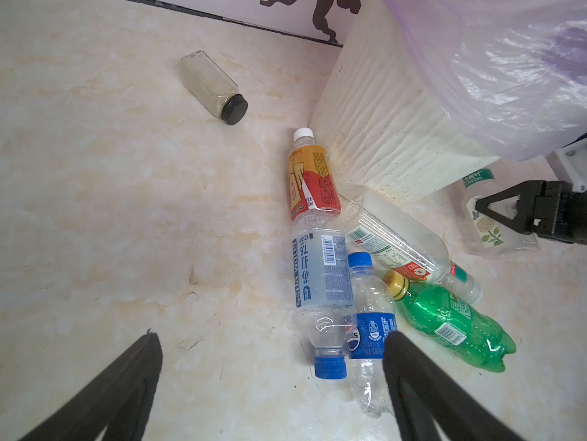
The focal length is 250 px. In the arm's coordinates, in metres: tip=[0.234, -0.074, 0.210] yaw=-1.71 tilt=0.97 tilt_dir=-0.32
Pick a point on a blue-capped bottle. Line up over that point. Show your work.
Blue-capped bottle: pixel (374, 323)
Where the gripper would land: (222, 348)
Error right in the image ≈ 0.150 m
Error up in the image ≈ 0.022 m
Image right, in the arm's axes = (cos(yaw), sin(yaw)) = (cos(-1.71), sin(-1.71)) = (-0.139, -0.990)
Image up, in the arm's axes = (-sin(yaw), cos(yaw)) = (0.990, -0.139)
Move = error right * image right + error up * image up = 0.150 * (-0.139, -0.990) + 0.022 * (0.990, -0.139) = (0.001, -0.152) m
New position = tip + move = (0.234, -0.074) + (0.001, -0.152) = (0.235, -0.226) m
Distance to move = sqrt(0.001^2 + (-0.152)^2) = 0.152 m
Already lined up (within 0.02 m)? 0.152 >= 0.02, so no
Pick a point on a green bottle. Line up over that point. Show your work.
Green bottle: pixel (441, 315)
Where the gripper would land: (222, 348)
Error right in the image ≈ 0.242 m
Error up in the image ≈ 0.031 m
Image right, in the arm's axes = (cos(yaw), sin(yaw)) = (cos(-1.71), sin(-1.71)) = (-0.139, -0.990)
Image up, in the arm's axes = (-sin(yaw), cos(yaw)) = (0.990, -0.139)
Move = error right * image right + error up * image up = 0.242 * (-0.139, -0.990) + 0.031 * (0.990, -0.139) = (-0.003, -0.244) m
New position = tip + move = (0.234, -0.074) + (-0.003, -0.244) = (0.231, -0.318) m
Distance to move = sqrt((-0.003)^2 + (-0.244)^2) = 0.244 m
Already lined up (within 0.02 m)? 0.244 >= 0.02, so no
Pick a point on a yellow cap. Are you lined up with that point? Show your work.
Yellow cap: pixel (397, 282)
Where the gripper would land: (222, 348)
Error right in the image ≈ 0.198 m
Error up in the image ≈ 0.065 m
Image right, in the arm's axes = (cos(yaw), sin(yaw)) = (cos(-1.71), sin(-1.71)) = (-0.139, -0.990)
Image up, in the arm's axes = (-sin(yaw), cos(yaw)) = (0.990, -0.139)
Move = error right * image right + error up * image up = 0.198 * (-0.139, -0.990) + 0.065 * (0.990, -0.139) = (0.037, -0.205) m
New position = tip + move = (0.234, -0.074) + (0.037, -0.205) = (0.271, -0.279) m
Distance to move = sqrt(0.037^2 + (-0.205)^2) = 0.208 m
Lined up (within 0.02 m)? 0.208 >= 0.02, so no
